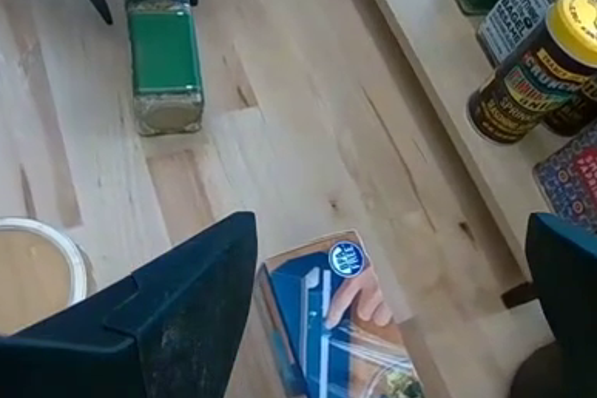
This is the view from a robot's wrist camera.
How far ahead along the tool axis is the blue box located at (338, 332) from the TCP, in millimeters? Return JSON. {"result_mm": 111}
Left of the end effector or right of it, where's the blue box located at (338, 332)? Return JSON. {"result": "left"}
